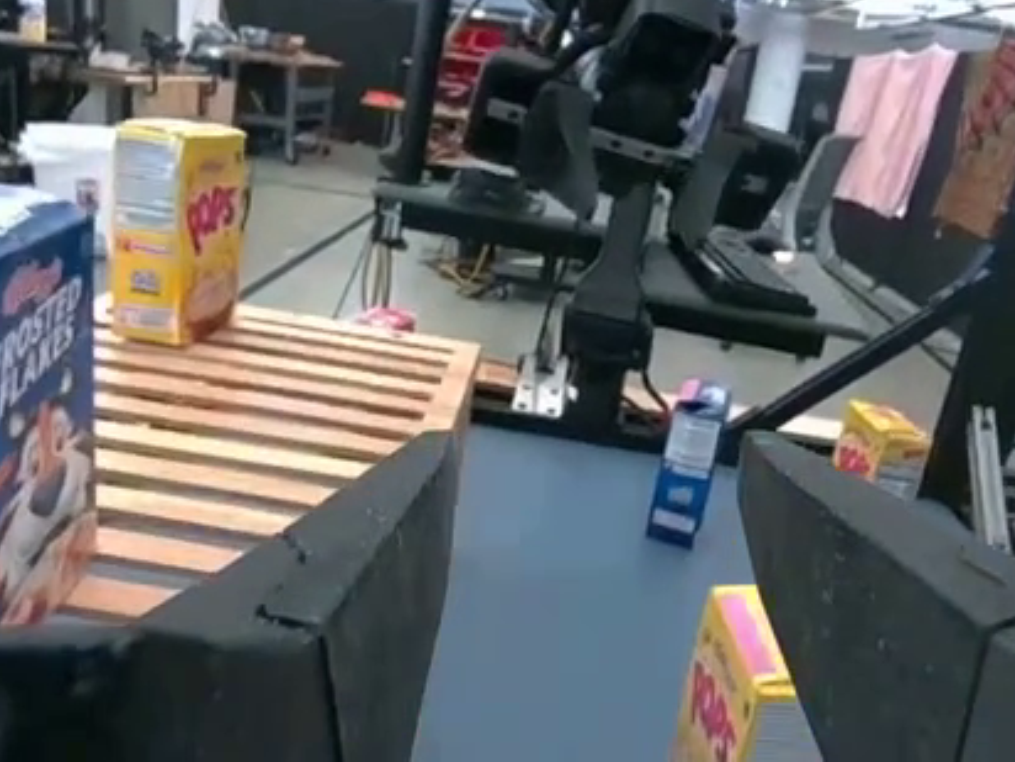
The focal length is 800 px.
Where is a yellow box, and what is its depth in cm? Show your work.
Location: (178, 210)
Edges: (174, 344), (183, 122)
Span in the image = sqrt((183 - 174)**2 + (344 - 122)**2) = 222 px
Real span ~ 12.3 cm
Depth = focal length * real span / span in the image = 800 * 12.3 / 222 = 44.3 cm
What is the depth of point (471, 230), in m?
1.23
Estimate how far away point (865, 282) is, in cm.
543.8
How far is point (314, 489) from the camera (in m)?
0.34
